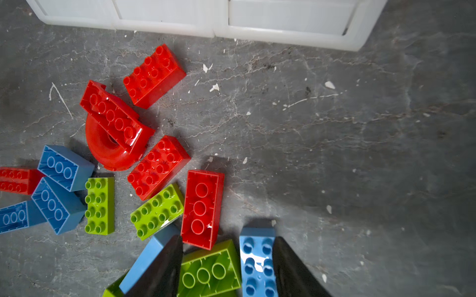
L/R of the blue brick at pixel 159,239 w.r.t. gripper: left
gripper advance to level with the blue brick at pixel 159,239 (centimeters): 4.4
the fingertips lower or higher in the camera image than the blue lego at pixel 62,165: lower
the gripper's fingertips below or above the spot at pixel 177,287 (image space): above
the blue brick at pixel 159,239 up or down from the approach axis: down
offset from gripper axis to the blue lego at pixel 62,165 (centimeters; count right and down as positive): -19.9, 2.0
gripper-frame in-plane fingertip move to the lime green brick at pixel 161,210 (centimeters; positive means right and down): -7.0, 5.0
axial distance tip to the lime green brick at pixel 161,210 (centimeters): 7.2
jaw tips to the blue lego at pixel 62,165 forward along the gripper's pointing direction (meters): 0.112
